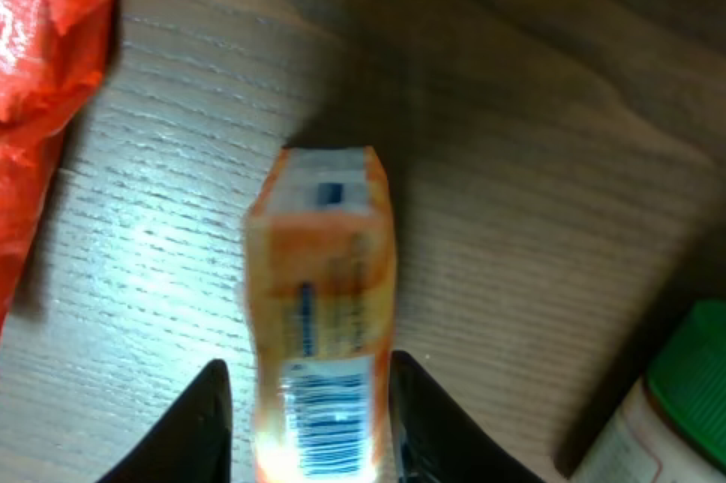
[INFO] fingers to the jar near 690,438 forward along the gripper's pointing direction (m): 0.008
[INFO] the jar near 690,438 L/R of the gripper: right
